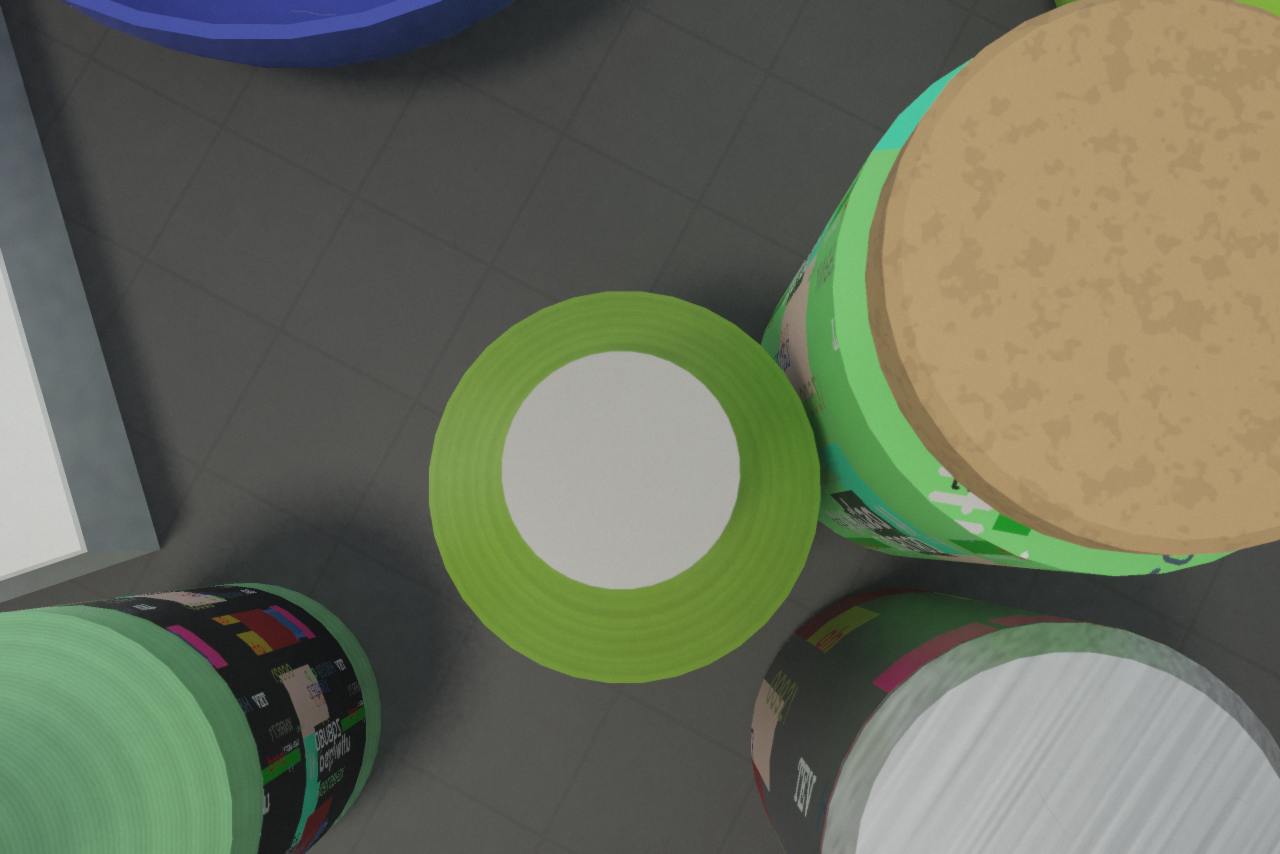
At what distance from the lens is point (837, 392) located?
0.170m

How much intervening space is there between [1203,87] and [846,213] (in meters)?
0.049

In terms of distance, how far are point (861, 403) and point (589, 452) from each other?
0.148ft

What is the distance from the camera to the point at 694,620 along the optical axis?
0.541 feet

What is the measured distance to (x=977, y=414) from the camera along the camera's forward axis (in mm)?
140

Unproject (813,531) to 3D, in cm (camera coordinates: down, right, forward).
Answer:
(1.7, 2.8, 17.7)

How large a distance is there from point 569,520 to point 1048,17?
92 millimetres

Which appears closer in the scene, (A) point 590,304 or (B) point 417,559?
(A) point 590,304

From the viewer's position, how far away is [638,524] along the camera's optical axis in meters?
0.137

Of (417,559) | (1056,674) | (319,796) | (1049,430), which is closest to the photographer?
(1049,430)

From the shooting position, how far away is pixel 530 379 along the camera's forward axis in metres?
0.164

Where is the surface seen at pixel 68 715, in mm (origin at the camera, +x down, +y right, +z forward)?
(42, -83, 158)

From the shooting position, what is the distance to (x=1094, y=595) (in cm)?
27.1

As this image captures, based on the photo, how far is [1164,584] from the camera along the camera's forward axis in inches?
10.68

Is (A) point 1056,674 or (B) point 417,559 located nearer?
(A) point 1056,674

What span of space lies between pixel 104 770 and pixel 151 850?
14 millimetres

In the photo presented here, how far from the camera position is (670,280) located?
278mm
